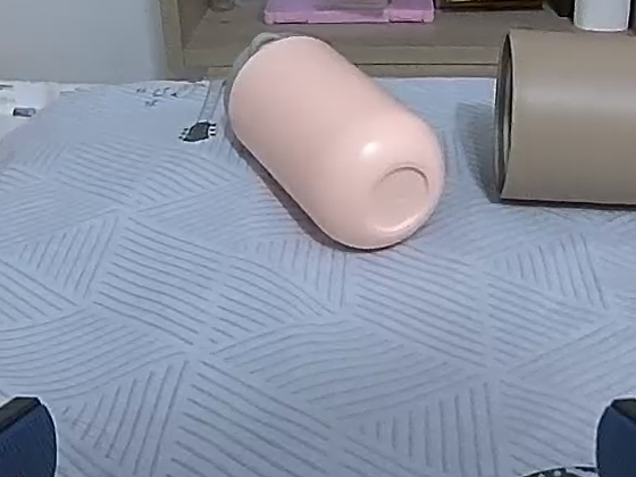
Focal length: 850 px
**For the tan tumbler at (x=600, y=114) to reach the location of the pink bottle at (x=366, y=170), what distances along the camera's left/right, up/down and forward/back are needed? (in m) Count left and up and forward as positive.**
(0.098, -0.025, -0.011)

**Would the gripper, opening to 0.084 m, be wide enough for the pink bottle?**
Yep

